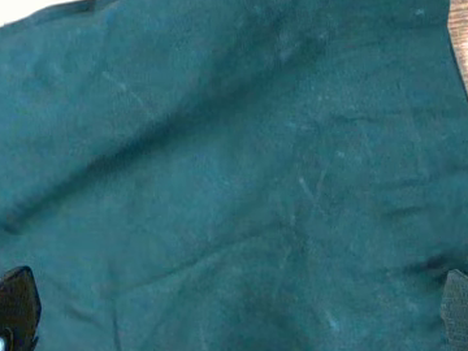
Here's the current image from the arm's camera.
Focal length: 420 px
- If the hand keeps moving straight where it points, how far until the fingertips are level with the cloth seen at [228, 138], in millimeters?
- 127 millimeters
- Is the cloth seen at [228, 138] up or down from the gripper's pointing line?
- down
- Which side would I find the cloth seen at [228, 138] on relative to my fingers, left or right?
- left
